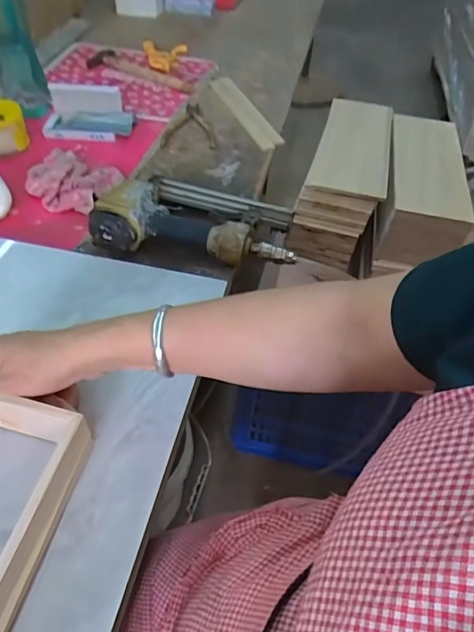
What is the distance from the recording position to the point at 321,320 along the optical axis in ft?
1.078

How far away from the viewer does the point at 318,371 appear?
1.110 ft

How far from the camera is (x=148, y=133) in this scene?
0.853 metres

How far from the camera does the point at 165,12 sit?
1.222 m

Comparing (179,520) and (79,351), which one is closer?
(79,351)

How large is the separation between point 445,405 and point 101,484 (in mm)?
301

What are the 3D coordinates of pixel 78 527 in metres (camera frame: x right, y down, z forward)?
(-0.130, 0.173, 0.373)

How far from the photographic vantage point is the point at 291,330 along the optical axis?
13.14 inches

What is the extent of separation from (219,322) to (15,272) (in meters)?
0.317

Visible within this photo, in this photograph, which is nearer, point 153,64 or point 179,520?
point 179,520

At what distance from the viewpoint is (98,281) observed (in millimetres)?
546

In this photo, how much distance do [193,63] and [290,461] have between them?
0.940 meters

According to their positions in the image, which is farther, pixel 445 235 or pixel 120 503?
pixel 445 235

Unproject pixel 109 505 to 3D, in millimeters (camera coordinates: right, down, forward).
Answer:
(-108, 160, 387)

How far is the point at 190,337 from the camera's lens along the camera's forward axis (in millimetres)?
360

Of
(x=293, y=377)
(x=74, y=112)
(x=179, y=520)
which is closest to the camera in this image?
(x=293, y=377)

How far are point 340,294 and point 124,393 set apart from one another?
239mm

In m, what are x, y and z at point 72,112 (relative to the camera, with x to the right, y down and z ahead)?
(-0.295, -0.365, 0.849)

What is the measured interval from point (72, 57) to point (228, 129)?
1.497 feet

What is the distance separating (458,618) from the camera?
0.139 m

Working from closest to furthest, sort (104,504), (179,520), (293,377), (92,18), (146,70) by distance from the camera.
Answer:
(293,377)
(104,504)
(179,520)
(146,70)
(92,18)

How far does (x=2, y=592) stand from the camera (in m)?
0.333

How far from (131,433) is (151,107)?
0.706m
